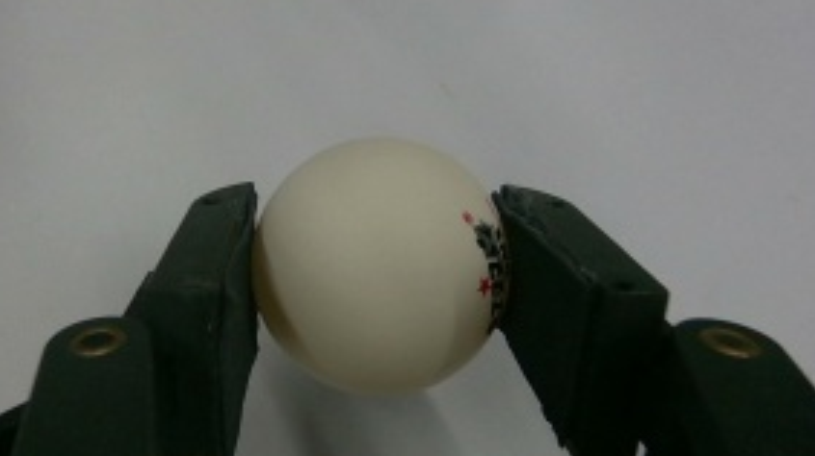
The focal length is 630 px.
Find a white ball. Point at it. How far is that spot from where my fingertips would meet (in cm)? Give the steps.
Where the fingertips would meet: at (375, 235), depth ≈ 11.2 cm
White ball: at (380, 246), depth ≈ 7.0 cm
Ahead = object depth − fingertip depth = 7.0 − 11.2 = -4.2 cm
Right of the fingertips ≈ -0.3 cm
Down from the fingertips ≈ -0.1 cm
Total distance = √(ahead² + right² + down²) = √((-4.2)² + (-0.3)² + (-0.1)²) = 4.2 cm
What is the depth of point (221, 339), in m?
0.066
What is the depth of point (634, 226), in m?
0.148
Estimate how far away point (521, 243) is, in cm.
8.1
